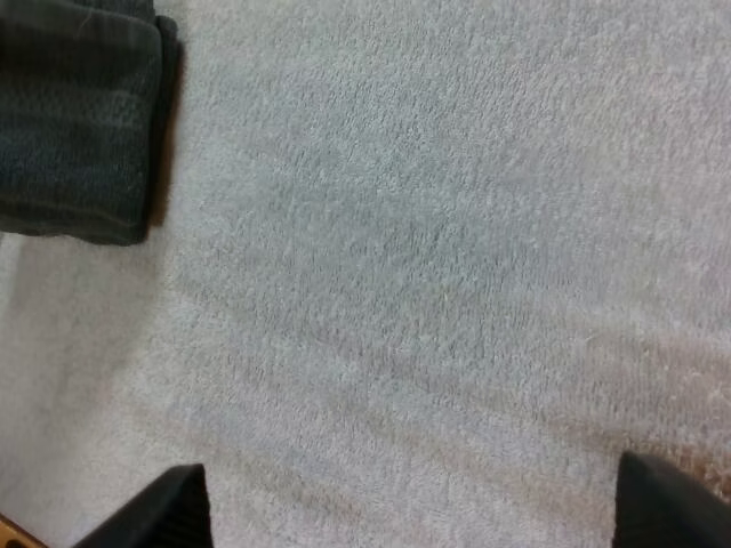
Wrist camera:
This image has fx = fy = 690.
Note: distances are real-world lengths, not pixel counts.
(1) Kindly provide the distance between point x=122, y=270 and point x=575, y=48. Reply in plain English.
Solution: The distance from point x=122, y=270 to point x=575, y=48 is 31.4 cm.
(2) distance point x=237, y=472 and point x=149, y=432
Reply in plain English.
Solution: Point x=237, y=472 and point x=149, y=432 are 7.7 cm apart.
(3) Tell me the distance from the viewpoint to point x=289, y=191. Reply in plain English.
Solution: The depth of point x=289, y=191 is 39.7 cm.
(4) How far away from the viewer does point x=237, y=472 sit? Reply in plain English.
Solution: The estimated depth of point x=237, y=472 from the camera is 38.1 cm.
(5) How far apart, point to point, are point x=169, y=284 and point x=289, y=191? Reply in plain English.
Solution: Point x=289, y=191 lies at a distance from point x=169, y=284 of about 10.5 cm.
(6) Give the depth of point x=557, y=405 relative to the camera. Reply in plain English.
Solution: Relative to the camera, point x=557, y=405 sits at a depth of 29.1 cm.
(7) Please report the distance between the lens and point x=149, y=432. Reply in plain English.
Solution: Point x=149, y=432 is at a depth of 42.5 cm.
